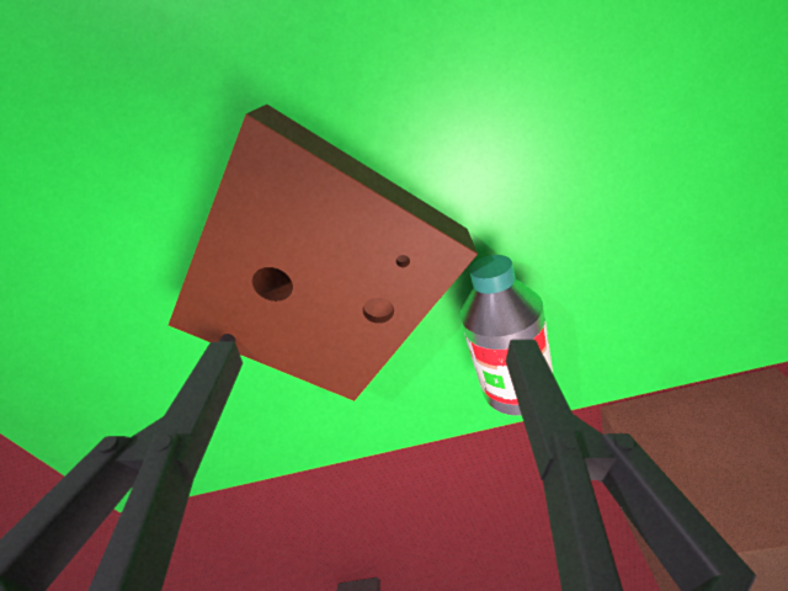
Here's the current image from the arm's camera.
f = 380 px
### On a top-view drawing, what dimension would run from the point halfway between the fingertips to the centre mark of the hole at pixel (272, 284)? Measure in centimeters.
8.8 cm.

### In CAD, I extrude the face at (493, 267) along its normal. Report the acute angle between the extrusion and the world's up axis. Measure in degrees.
90 degrees.

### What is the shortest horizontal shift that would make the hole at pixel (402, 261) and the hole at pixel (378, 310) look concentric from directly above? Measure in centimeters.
4.5 cm.

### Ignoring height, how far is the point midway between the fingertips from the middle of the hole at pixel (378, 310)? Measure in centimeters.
6.7 cm.

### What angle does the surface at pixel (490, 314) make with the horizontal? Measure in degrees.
42 degrees.

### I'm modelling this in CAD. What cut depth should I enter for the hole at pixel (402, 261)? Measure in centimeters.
0.8 cm.

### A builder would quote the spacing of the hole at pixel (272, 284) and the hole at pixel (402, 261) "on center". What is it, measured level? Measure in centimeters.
9.3 cm.

